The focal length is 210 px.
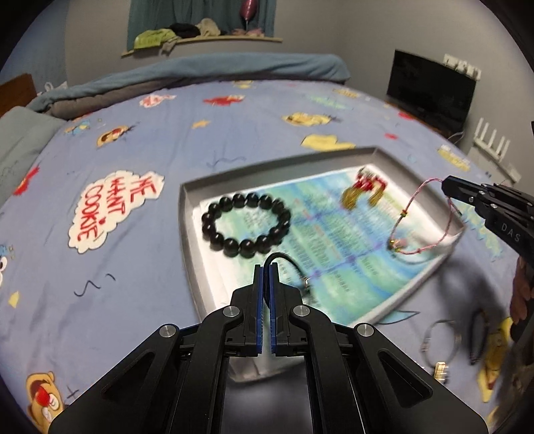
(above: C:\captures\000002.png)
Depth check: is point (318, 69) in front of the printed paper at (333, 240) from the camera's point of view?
No.

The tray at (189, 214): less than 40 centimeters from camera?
Yes.

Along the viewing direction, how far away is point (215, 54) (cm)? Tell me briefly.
75.9 centimeters.

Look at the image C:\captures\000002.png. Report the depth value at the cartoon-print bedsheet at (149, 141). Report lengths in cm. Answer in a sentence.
It's roughly 34.7 centimeters from the lens.

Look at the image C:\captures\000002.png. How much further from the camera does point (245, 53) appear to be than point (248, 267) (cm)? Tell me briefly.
Roughly 63.1 centimeters.

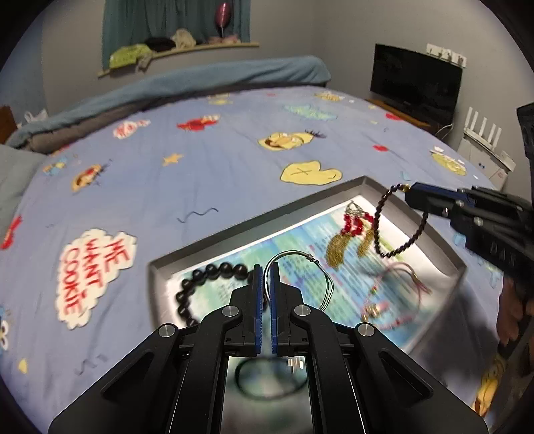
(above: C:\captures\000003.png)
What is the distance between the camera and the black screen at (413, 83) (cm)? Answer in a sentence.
The black screen at (413, 83) sits about 88.9 centimeters away.

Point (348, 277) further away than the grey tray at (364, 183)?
No.

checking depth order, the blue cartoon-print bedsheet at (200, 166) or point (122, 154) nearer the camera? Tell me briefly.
Looks like the blue cartoon-print bedsheet at (200, 166).

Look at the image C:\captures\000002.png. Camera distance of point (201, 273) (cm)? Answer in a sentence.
The camera is 15.8 centimeters from point (201, 273).

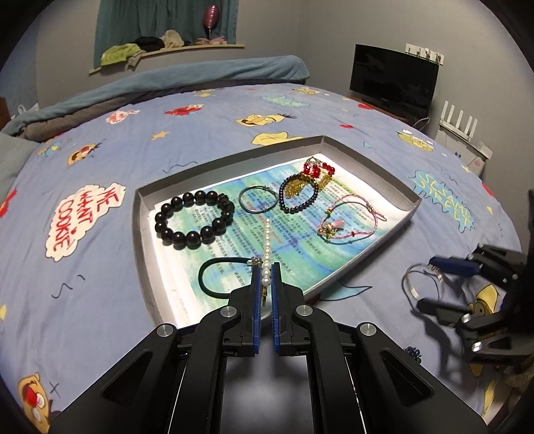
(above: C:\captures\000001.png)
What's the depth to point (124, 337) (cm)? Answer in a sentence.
That's 11.8 centimeters.

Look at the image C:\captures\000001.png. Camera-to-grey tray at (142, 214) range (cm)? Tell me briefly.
19.7 centimeters.

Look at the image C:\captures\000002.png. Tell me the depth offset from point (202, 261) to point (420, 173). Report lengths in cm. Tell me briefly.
Approximately 13.0 centimeters.

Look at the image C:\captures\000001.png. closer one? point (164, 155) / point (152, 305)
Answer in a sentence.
Point (152, 305) is closest.

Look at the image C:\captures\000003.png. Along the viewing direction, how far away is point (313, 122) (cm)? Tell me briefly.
Depth: 50.3 centimeters.

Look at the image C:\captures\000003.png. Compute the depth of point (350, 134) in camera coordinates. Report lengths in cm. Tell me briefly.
45.4 centimeters, roughly.

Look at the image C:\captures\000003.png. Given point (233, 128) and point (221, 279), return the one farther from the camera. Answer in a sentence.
I'd go with point (233, 128).

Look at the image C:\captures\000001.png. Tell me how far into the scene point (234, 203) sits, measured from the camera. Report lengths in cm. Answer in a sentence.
It's roughly 23.6 centimeters from the lens.

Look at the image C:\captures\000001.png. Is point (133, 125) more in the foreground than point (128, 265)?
No.

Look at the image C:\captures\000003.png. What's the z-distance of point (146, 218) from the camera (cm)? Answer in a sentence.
It's about 25.9 centimeters away.

